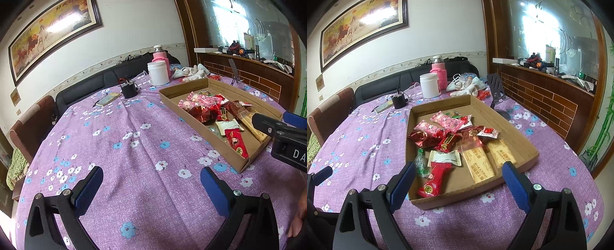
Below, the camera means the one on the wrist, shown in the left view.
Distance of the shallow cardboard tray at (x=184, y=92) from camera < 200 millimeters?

No

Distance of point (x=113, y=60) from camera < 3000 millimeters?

Yes

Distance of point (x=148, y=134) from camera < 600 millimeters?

Yes

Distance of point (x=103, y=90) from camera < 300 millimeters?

No

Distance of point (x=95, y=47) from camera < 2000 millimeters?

Yes

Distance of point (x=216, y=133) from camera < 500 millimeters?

Yes

